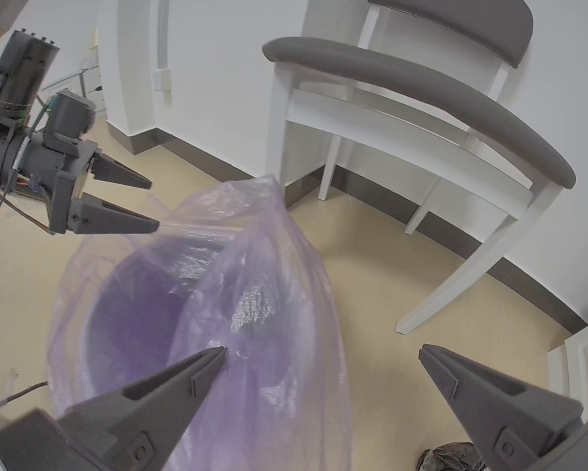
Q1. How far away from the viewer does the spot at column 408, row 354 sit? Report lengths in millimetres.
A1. 375 millimetres

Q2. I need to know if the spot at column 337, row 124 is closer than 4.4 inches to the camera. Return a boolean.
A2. false

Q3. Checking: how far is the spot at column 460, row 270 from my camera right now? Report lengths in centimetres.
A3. 26.2 centimetres

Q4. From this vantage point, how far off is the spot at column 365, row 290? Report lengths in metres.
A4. 0.488 metres

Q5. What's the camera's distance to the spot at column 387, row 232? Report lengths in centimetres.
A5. 64.7 centimetres

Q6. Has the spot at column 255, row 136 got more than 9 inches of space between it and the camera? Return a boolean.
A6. true

